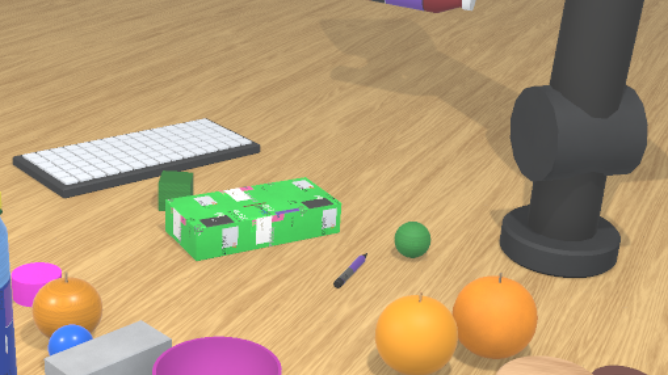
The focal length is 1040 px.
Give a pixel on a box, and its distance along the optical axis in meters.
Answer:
(251, 218), 1.195 meters

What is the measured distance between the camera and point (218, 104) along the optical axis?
5.526 ft

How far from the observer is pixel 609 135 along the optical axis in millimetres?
1148

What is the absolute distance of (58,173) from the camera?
1.338 meters

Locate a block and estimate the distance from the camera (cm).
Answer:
[175,186], 128.3 cm

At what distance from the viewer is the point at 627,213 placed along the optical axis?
4.537ft

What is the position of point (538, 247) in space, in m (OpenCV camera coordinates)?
(0.236, 0.069, 1.188)

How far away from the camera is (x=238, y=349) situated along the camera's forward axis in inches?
37.93

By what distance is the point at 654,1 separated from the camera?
8.906ft

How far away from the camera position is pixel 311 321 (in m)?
1.068

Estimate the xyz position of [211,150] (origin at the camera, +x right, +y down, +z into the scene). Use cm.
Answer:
(-16.6, -5.1, 144.9)

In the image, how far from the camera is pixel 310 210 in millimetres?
1232
